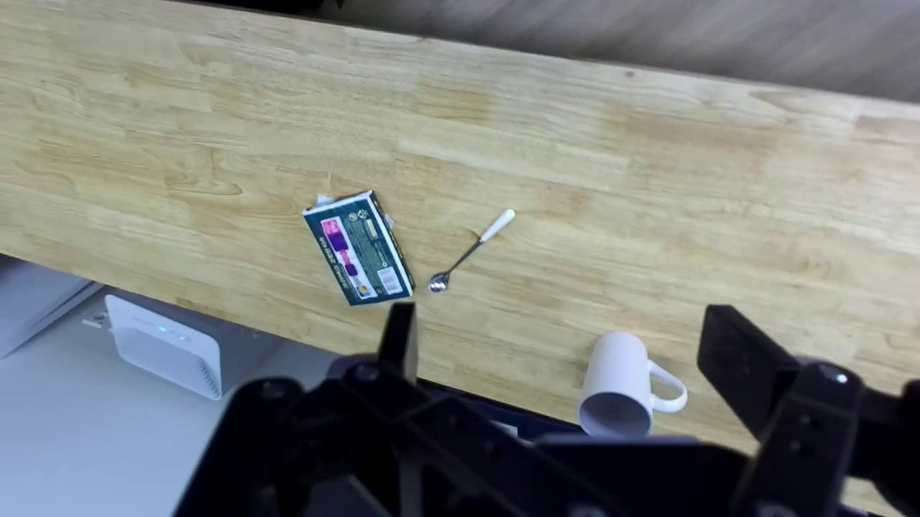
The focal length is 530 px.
Q1. Any idea how far the green packet at <346, 223> is from the silver spoon at <439, 281> in cm?
A1. 15.0

Q2. What's the z-distance of the silver spoon from the camera in cm?
A2. 74.2

Q3. what depth is the green packet at
Report lengths in cm.
A3. 71.9

Q4. How long is the green packet in actual size in cm?
A4. 16.1

